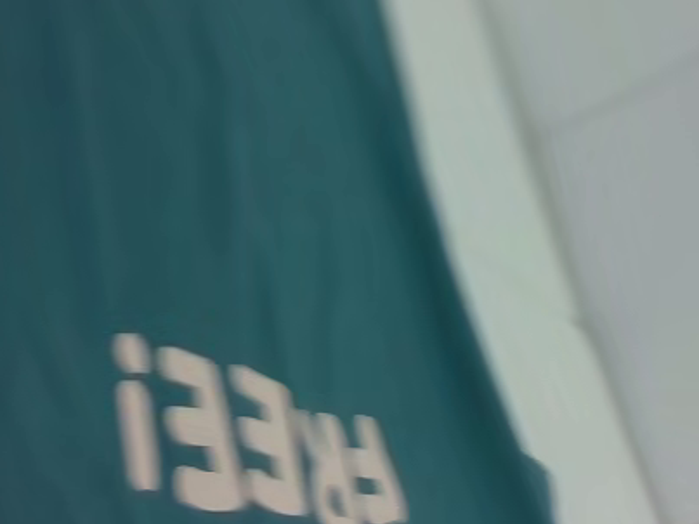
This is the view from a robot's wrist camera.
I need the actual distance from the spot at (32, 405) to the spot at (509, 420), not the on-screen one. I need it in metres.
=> 0.34 metres
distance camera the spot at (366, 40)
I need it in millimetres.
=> 674 millimetres
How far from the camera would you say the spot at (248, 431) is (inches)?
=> 14 inches
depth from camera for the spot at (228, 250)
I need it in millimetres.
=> 404 millimetres
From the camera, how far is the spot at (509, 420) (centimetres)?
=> 56 centimetres
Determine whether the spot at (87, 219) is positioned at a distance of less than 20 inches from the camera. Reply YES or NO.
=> YES
